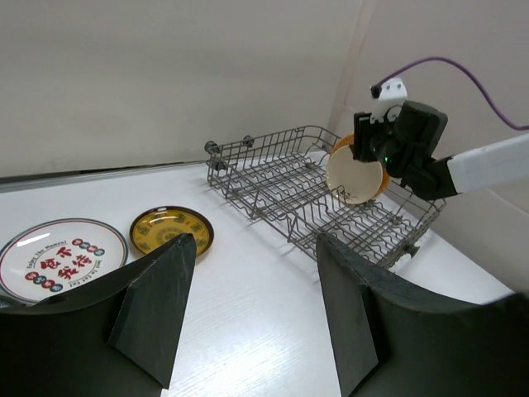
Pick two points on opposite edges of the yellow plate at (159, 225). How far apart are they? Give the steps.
Physical size ≈ 14.9 cm
Edge pixels: (131, 228), (213, 232)
Apparent size = √((213 − 131)² + (232 − 228)²) = 82 px
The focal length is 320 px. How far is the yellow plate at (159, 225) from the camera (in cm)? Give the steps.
Distance from the camera = focal length × physical size ÷ apparent size = 320 × 14.9 ÷ 82 = 58.1 cm
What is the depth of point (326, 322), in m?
0.532
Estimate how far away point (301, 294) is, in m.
0.567
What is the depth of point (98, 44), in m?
0.593
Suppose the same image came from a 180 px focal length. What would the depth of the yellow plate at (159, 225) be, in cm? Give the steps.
Distance from the camera = focal length × physical size ÷ apparent size = 180 × 14.9 ÷ 82 = 32.7 cm
